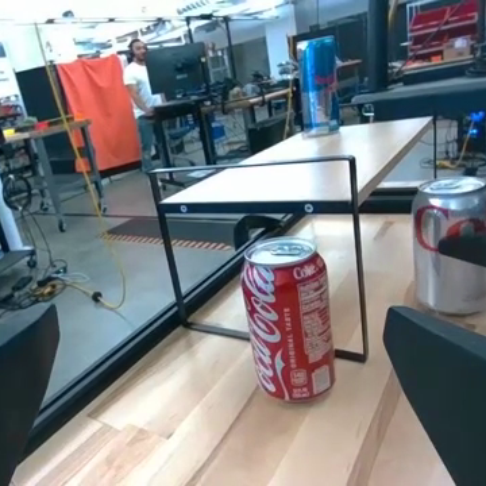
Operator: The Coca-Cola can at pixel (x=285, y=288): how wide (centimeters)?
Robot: Roughly 6.0 cm.
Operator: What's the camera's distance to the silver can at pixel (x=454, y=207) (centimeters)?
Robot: I'd estimate 37.8 cm.
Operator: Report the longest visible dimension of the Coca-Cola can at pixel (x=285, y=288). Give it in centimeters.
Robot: Around 12.7 cm long.
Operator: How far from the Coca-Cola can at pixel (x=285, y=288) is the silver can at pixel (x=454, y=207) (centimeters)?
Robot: Roughly 18.9 cm.
